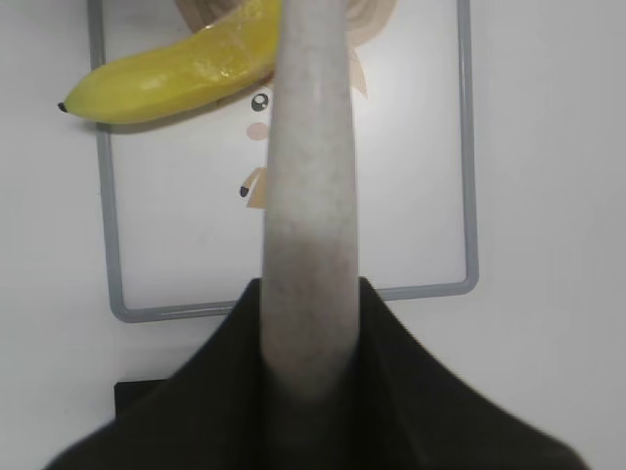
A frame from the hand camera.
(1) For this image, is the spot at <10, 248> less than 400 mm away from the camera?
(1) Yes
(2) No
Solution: (1) Yes
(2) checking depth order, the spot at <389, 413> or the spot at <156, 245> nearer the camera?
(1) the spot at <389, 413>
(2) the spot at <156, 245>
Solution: (1) the spot at <389, 413>
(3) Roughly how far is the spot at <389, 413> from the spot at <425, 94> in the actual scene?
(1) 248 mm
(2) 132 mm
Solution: (1) 248 mm
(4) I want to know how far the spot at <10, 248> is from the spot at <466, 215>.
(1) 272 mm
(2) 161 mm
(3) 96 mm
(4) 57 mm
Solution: (1) 272 mm
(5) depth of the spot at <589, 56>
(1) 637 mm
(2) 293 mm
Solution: (2) 293 mm
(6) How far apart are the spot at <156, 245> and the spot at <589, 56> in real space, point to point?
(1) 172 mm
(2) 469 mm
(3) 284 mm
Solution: (3) 284 mm
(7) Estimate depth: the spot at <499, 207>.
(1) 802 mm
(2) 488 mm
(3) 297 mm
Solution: (3) 297 mm
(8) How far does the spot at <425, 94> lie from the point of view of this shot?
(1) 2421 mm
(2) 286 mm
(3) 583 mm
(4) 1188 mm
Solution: (2) 286 mm
